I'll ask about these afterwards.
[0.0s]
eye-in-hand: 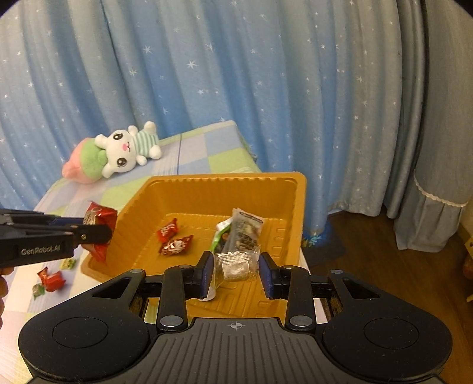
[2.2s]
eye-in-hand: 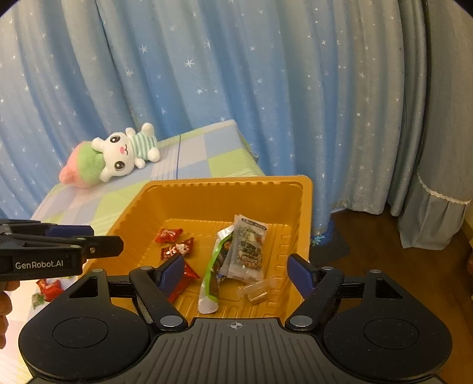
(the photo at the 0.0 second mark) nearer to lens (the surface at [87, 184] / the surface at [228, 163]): The surface at [228, 163]
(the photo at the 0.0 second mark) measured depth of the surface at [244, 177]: 32 centimetres
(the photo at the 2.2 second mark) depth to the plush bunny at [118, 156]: 52 centimetres
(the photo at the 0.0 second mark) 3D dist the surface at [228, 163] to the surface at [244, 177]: 18 centimetres
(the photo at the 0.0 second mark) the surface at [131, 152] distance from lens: 55 centimetres
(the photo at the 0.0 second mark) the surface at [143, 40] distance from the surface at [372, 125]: 104 centimetres
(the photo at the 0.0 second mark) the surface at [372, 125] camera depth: 87 centimetres
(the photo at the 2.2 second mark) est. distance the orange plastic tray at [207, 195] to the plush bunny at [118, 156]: 34 centimetres
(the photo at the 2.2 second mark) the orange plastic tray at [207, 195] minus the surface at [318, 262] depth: -73 centimetres
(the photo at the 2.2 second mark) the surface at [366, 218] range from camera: 117 centimetres
